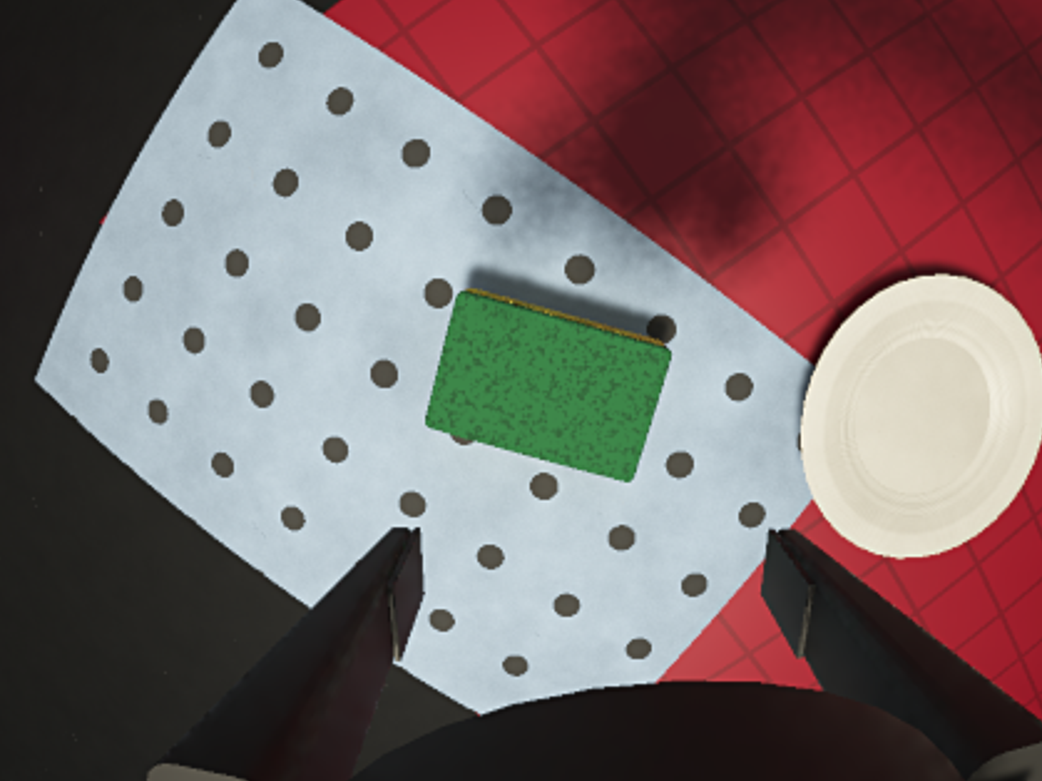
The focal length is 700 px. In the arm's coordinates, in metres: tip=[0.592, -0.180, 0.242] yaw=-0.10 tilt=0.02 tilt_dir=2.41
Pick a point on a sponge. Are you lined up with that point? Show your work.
Sponge: pixel (548, 384)
Spot straight below the gripper: (582, 410)
Gap right in the picture ≈ -0.015 m
Gap up in the picture ≈ 0.012 m
Picture right, in the arm's axes = (cos(yaw), sin(yaw)) = (cos(-0.10), sin(-0.10)) = (0.995, -0.100)
Picture up, in the arm's axes = (-sin(yaw), cos(yaw)) = (0.100, 0.995)
Move = gap right × picture right + gap up × picture up = -0.015 × (0.995, -0.100) + 0.012 × (0.100, 0.995) = (-0.014, 0.013) m
Target = tip + move = (0.592, -0.180) + (-0.014, 0.013) = (0.578, -0.167) m
Length of the move = √((-0.014)² + 0.013²) = 0.019 m
Lined up (within 0.02 m)? 0.019 < 0.02, so yes
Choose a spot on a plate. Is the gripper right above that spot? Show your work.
Plate: pixel (923, 416)
Spot straight below the gripper: (582, 410)
Gap right in the picture ≈ 0.184 m
Gap up in the picture ≈ -0.009 m
Picture right, in the arm's axes = (cos(yaw), sin(yaw)) = (cos(-0.10), sin(-0.10)) = (0.995, -0.100)
Picture up, in the arm's axes = (-sin(yaw), cos(yaw)) = (0.100, 0.995)
Move = gap right × picture right + gap up × picture up = 0.184 × (0.995, -0.100) + (-0.009) × (0.100, 0.995) = (0.182, -0.027) m
Target = tip + move = (0.592, -0.180) + (0.182, -0.027) = (0.774, -0.207) m
Length of the move = √(0.182² + (-0.027)²) = 0.184 m
Lined up (within 0.02 m)? 0.184 ≥ 0.02, so no
